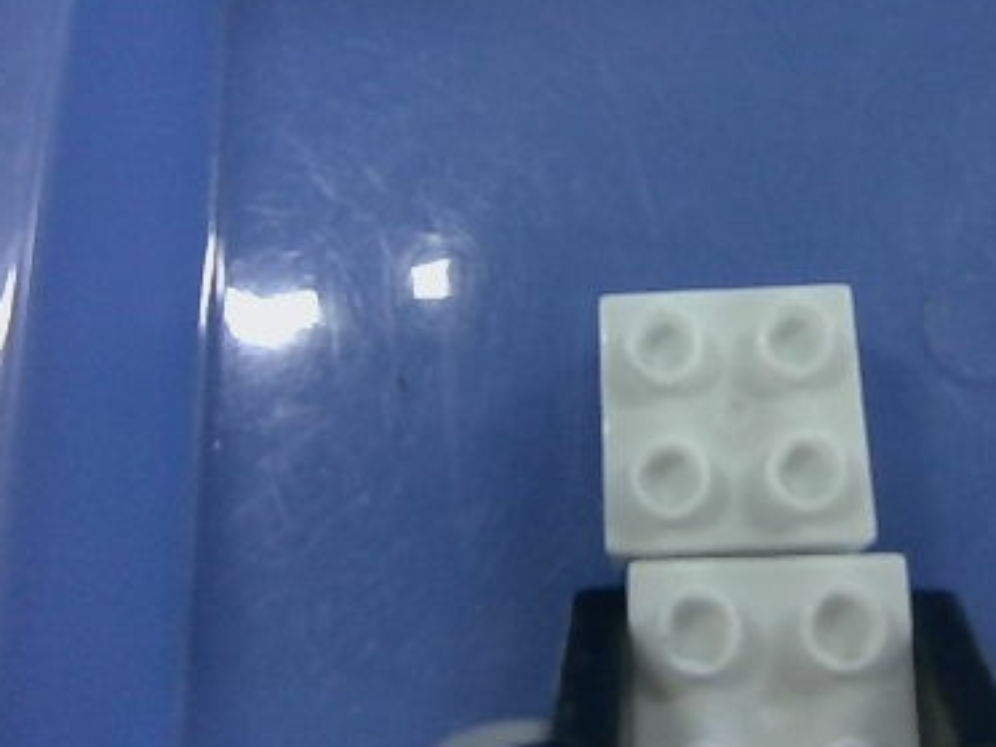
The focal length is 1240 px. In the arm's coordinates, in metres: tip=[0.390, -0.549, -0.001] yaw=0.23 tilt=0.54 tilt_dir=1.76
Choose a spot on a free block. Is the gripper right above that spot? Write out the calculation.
Free block: pixel (735, 417)
Going straight down, the gripper lands at: (764, 668)
Offset right in the picture ≈ -0.004 m
Offset up in the picture ≈ 0.027 m
Picture right, in the arm's axes = (cos(yaw), sin(yaw)) = (cos(0.23), sin(0.23)) = (0.974, 0.228)
Picture up, in the arm's axes = (-sin(yaw), cos(yaw)) = (-0.228, 0.974)
Move = offset right × picture right + offset up × picture up = -0.004 × (0.974, 0.228) + 0.027 × (-0.228, 0.974) = (-0.010, 0.025) m
Goal = tip + move = (0.390, -0.549) + (-0.010, 0.025) = (0.380, -0.524) m
Length of the move = √((-0.010)² + 0.025²) = 0.027 m
Lined up (within 0.02 m)? 0.027 ≥ 0.02, so no
